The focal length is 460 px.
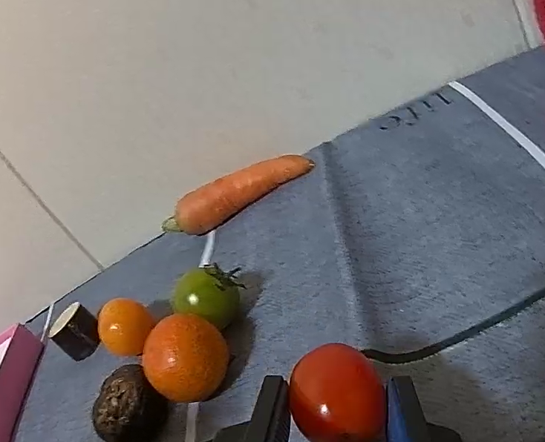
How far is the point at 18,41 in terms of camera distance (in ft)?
0.91

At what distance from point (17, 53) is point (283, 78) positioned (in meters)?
0.20

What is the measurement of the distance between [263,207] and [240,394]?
0.467 feet

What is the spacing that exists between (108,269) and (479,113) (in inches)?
12.42

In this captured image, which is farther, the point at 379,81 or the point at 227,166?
the point at 227,166

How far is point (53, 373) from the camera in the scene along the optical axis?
0.30 meters

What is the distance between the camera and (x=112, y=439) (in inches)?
7.29

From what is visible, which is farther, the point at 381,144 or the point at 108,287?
the point at 108,287

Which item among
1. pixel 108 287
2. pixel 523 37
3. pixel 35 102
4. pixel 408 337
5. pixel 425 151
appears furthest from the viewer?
pixel 108 287

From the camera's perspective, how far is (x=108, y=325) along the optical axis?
9.60 inches

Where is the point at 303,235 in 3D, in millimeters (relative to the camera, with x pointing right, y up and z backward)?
(17, -8, -245)

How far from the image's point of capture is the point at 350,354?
0.12 m

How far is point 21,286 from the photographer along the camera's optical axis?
394 millimetres

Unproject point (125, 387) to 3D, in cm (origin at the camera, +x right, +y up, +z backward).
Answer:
(-7.1, -7.6, -19.7)

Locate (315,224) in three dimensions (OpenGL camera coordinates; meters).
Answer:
(0.023, -0.002, -0.247)

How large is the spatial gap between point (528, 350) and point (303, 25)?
0.788ft

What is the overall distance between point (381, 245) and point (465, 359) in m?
0.08

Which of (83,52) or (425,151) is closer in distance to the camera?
(425,151)

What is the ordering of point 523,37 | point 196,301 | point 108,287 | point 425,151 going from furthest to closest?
point 108,287, point 523,37, point 425,151, point 196,301

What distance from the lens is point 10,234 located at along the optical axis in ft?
1.20

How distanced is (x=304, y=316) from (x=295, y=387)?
0.276 feet

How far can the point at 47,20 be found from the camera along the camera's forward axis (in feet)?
0.89

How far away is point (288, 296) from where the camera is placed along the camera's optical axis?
8.49 inches
